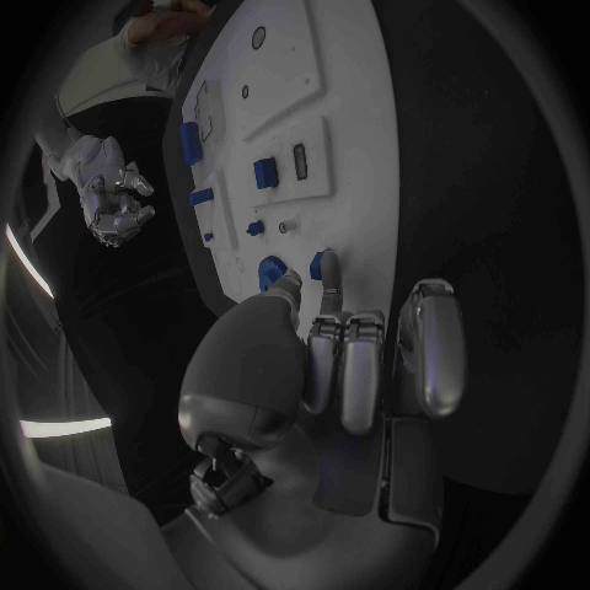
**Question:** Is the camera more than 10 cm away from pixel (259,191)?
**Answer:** yes

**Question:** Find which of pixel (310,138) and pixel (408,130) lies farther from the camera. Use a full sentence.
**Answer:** When pixel (310,138) and pixel (408,130) are compared by camera distance, the farther is pixel (310,138).

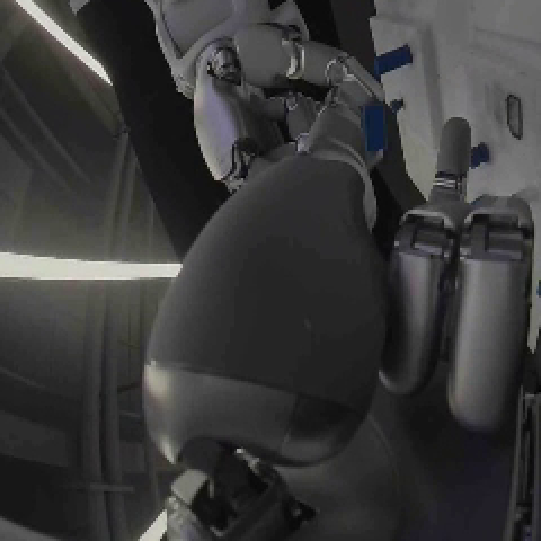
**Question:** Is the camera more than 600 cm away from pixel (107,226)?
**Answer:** no

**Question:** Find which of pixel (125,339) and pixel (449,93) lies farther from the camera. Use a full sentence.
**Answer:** When pixel (125,339) and pixel (449,93) are compared by camera distance, the farther is pixel (125,339).

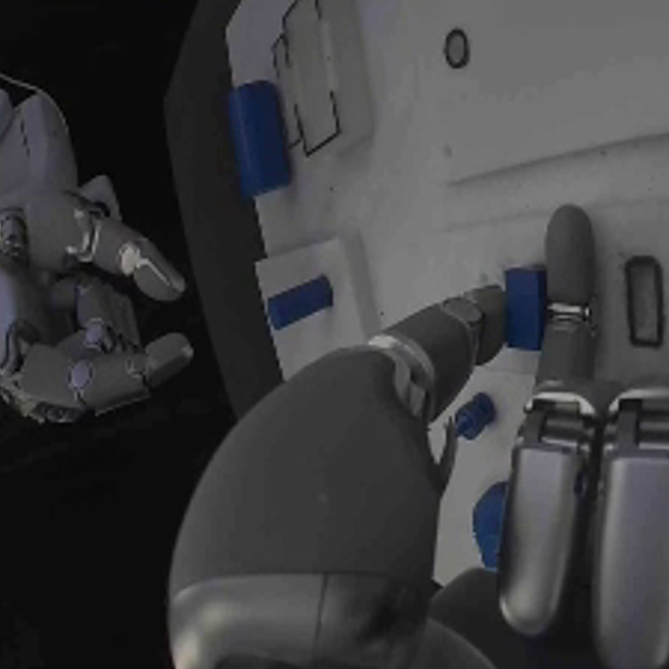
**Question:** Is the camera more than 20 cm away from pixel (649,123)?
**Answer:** no

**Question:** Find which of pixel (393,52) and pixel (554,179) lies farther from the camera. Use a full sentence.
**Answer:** When pixel (393,52) and pixel (554,179) are compared by camera distance, the farther is pixel (393,52).

